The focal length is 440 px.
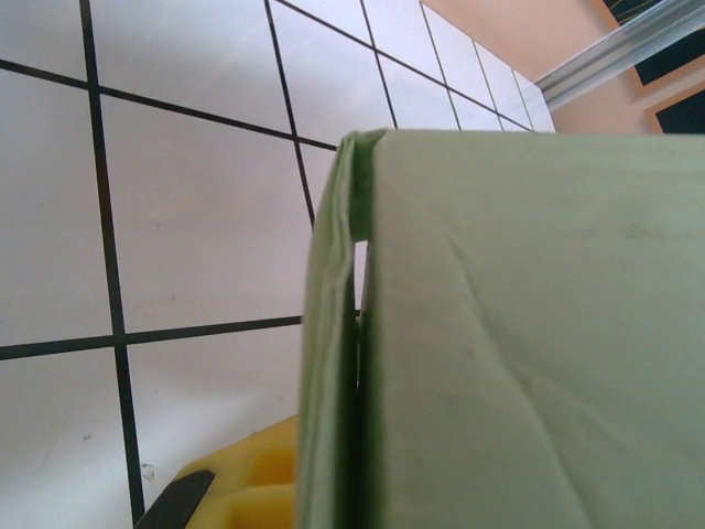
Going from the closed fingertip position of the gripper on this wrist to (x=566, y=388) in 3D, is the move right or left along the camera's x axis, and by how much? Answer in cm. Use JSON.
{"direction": "right", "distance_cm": 3.3}

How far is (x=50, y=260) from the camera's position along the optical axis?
141 millimetres

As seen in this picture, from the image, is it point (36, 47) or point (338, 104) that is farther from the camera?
point (338, 104)

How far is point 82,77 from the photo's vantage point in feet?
0.549

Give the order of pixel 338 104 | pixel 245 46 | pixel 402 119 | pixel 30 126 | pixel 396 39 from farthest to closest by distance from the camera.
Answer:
pixel 396 39, pixel 402 119, pixel 338 104, pixel 245 46, pixel 30 126

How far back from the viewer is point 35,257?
139 mm

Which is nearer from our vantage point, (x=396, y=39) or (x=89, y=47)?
(x=89, y=47)

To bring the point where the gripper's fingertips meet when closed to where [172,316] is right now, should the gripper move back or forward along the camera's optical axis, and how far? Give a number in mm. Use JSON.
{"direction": "forward", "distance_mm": 69}

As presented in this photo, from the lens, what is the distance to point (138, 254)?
0.162 metres

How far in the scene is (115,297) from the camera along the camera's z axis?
5.96 inches

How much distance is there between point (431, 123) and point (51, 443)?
1.067 ft

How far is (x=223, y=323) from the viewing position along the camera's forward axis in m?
0.176

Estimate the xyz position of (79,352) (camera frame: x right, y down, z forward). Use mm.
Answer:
(-87, 27, 139)

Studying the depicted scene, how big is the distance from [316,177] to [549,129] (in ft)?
1.580

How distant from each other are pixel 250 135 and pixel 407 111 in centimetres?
16.0

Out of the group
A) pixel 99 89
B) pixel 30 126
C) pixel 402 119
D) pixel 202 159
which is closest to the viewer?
pixel 30 126

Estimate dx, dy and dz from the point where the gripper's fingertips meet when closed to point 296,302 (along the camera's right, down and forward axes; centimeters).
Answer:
(-2.7, -1.7, 11.2)

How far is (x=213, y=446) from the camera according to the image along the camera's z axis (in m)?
0.158

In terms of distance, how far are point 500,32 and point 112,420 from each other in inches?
22.84

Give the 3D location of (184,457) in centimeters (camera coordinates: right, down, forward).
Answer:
(-5.8, 6.6, 15.1)

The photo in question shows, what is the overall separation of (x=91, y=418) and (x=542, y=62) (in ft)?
2.275

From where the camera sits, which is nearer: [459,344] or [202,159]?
[459,344]

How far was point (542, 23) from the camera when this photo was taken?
542 millimetres

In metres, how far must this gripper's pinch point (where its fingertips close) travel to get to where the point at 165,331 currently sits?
0.096

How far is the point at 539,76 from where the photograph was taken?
2.108 ft

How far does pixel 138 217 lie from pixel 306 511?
0.142 meters

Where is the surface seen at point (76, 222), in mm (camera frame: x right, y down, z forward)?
(-95, -16, 150)
